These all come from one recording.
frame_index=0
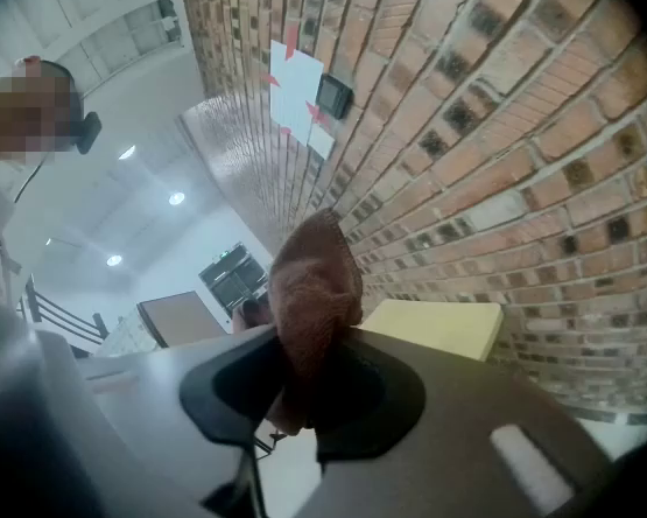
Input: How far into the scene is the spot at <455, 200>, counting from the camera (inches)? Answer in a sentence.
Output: Seen from the camera, the spot at <455, 200> lies at a depth of 12.6 inches.
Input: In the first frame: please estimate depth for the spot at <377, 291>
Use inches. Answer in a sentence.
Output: The spot at <377, 291> sits 39.1 inches from the camera.
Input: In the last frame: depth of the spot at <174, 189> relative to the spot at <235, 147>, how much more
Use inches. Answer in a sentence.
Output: The depth of the spot at <174, 189> exceeds that of the spot at <235, 147> by 112.7 inches.
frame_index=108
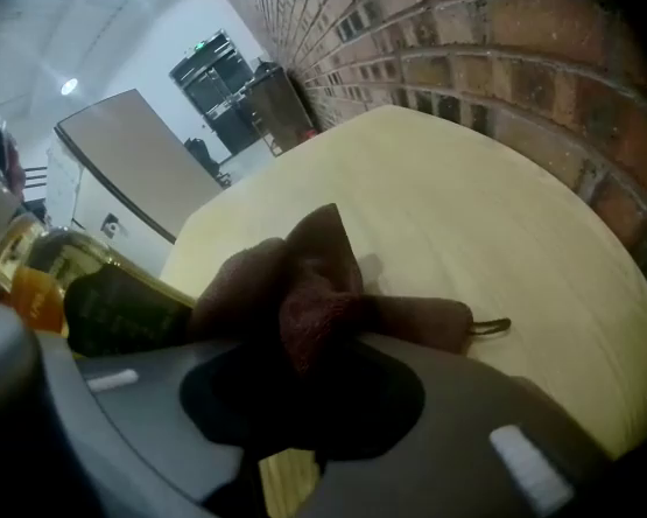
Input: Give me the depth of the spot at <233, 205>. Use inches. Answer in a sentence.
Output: Along the camera's viewing axis, the spot at <233, 205> is 12.1 inches out.
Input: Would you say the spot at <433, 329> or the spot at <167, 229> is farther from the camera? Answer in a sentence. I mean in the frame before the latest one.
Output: Depth comparison of the spot at <433, 329> and the spot at <167, 229>: the farther is the spot at <167, 229>.
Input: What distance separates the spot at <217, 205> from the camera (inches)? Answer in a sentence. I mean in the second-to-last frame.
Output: Measured from the camera, the spot at <217, 205> is 195.1 inches away.
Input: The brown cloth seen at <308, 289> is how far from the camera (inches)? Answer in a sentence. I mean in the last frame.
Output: The brown cloth seen at <308, 289> lies at roughly 3.9 inches from the camera.
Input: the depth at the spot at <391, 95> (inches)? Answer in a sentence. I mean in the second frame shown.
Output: The distance from the camera to the spot at <391, 95> is 11.0 inches.
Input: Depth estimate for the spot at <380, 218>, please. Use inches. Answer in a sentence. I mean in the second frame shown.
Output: In camera coordinates, the spot at <380, 218> has a depth of 6.0 inches.
